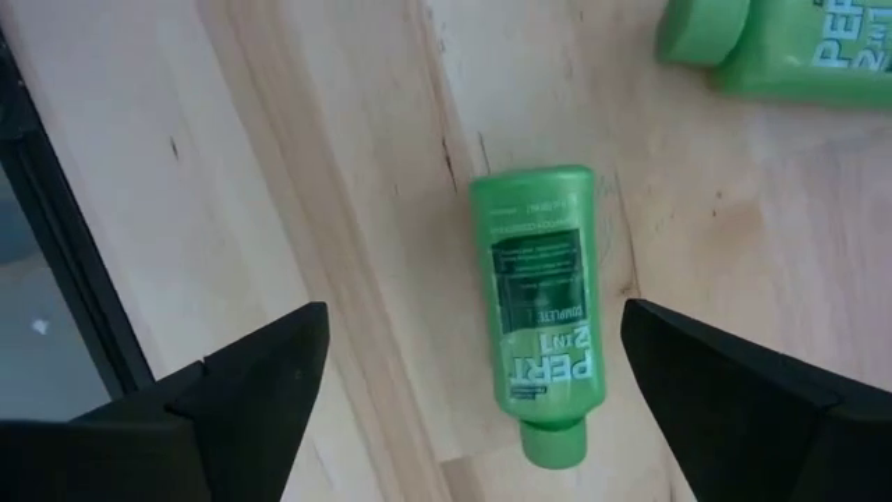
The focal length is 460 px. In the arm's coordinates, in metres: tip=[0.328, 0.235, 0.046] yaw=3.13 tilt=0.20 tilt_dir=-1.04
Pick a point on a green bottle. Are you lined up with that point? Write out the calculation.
Green bottle: pixel (541, 310)
Going straight down, the gripper lands at: (490, 294)
Error right in the picture ≈ 0.015 m
Error up in the picture ≈ -0.004 m
Picture right, in the arm's axes = (cos(yaw), sin(yaw)) = (cos(3.13), sin(3.13)) = (-1.000, 0.012)
Picture up, in the arm's axes = (-sin(yaw), cos(yaw)) = (-0.012, -1.000)
Move = error right · picture right + error up · picture up = 0.015 · (-1.000, 0.012) + (-0.004) · (-0.012, -1.000) = (-0.015, 0.004) m
New position = tip + move = (0.328, 0.235) + (-0.015, 0.004) = (0.313, 0.239) m
Distance to move = √((-0.015)² + 0.004²) = 0.016 m
Lined up (within 0.02 m)? 0.016 < 0.02, so yes
